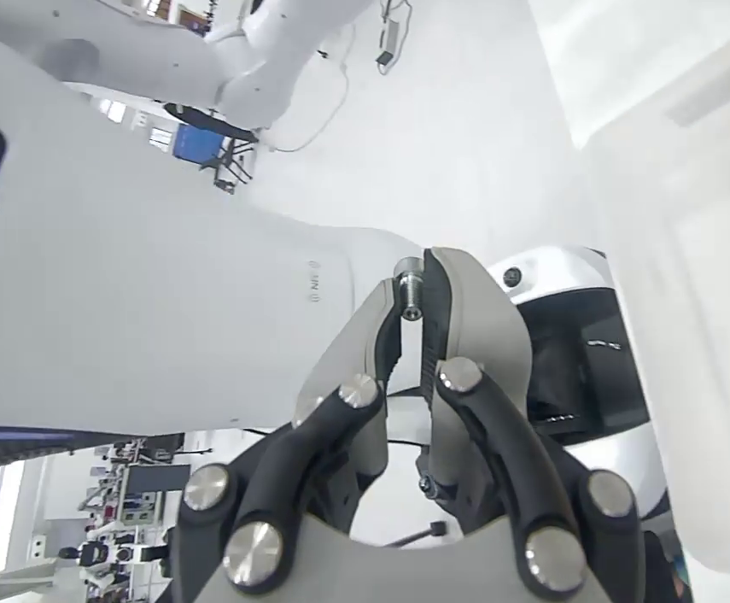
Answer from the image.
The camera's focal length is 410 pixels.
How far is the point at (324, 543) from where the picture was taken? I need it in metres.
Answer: 0.065 metres
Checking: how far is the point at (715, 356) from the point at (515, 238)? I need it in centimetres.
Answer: 126.3 centimetres
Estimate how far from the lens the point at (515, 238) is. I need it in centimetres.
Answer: 147.7 centimetres
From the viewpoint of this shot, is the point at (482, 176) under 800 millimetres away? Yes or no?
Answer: no
